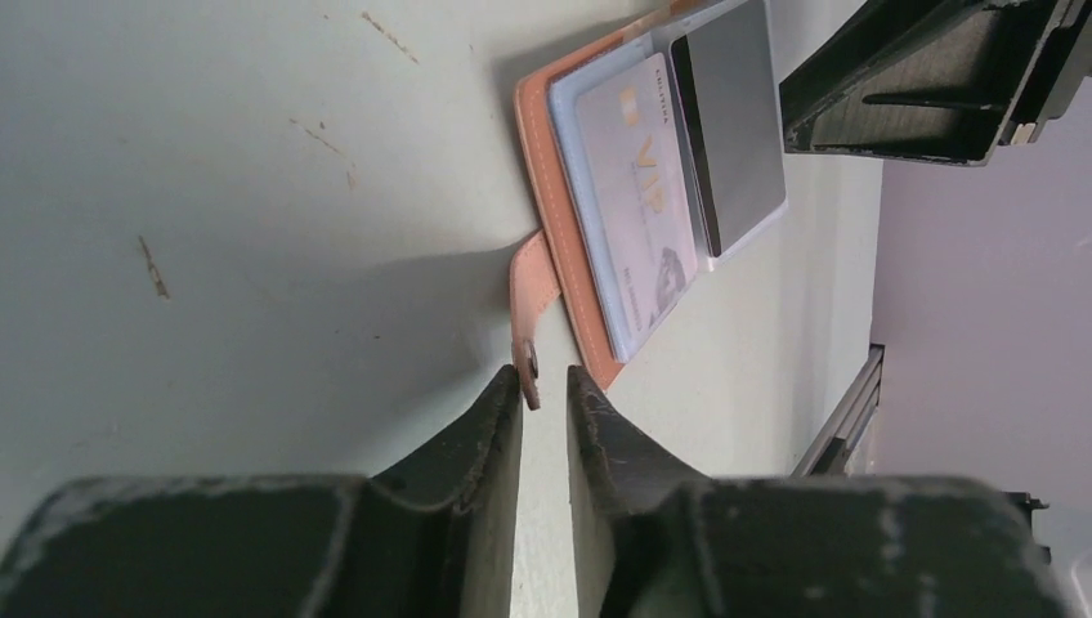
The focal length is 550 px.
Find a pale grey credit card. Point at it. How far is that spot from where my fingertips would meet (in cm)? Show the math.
Where the fingertips would meet: pixel (543, 377), depth ~ 14.9 cm
Pale grey credit card: pixel (623, 110), depth ~ 17.3 cm
Forward = object depth - fingertip depth = 17.3 - 14.9 = 2.4 cm
Right of the fingertips ~ 2.5 cm
Down from the fingertips ~ -8.1 cm
Straight-line distance = sqrt(forward**2 + right**2 + down**2) = sqrt(2.4**2 + 2.5**2 + (-8.1)**2) = 8.8 cm
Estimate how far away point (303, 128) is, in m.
0.107
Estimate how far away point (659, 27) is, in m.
0.185
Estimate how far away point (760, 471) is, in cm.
35.5
